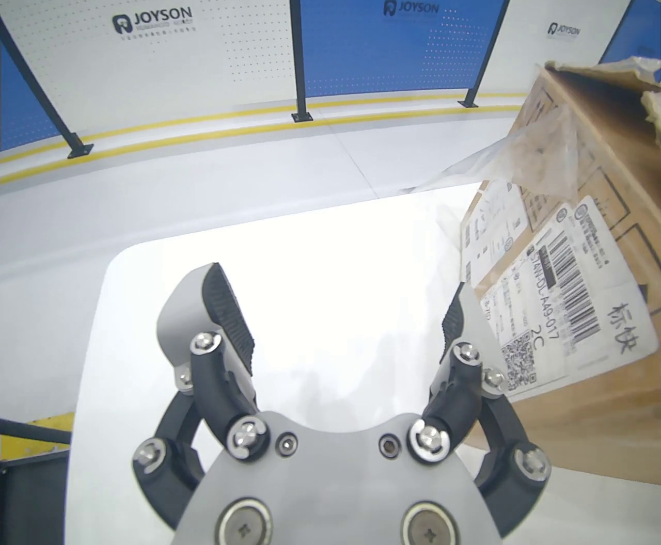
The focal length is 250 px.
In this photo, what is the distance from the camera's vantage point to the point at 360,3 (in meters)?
1.380

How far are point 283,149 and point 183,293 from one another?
1.704 meters

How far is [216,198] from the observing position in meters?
1.276

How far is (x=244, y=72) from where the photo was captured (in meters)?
1.520

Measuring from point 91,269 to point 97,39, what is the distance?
125.7 cm

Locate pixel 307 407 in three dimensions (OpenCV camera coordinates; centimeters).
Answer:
(-2.3, 10.2, 18.5)

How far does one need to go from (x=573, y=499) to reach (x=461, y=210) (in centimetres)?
28.8

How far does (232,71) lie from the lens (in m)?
1.497

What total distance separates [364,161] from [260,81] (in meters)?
0.904

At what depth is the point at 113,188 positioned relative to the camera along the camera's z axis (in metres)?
1.292

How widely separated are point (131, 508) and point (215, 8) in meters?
2.000

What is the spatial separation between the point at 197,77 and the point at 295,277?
190.8cm

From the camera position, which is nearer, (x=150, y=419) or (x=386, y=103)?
(x=150, y=419)

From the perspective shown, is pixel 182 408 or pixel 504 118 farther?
pixel 504 118

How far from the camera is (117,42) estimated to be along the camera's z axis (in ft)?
3.898

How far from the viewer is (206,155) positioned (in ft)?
4.900

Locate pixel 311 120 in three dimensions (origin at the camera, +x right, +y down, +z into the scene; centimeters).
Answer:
(-18.6, -112.5, 179.1)

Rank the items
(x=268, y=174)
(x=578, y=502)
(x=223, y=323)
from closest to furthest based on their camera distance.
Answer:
(x=223, y=323) < (x=578, y=502) < (x=268, y=174)

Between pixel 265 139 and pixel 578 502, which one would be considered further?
pixel 265 139

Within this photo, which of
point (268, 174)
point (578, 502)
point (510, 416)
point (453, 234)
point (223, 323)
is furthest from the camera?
point (268, 174)

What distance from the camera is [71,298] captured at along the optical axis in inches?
35.67

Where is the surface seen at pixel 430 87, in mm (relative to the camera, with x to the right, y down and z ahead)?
(749, -1487, 1917)

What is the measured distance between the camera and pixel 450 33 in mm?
1618
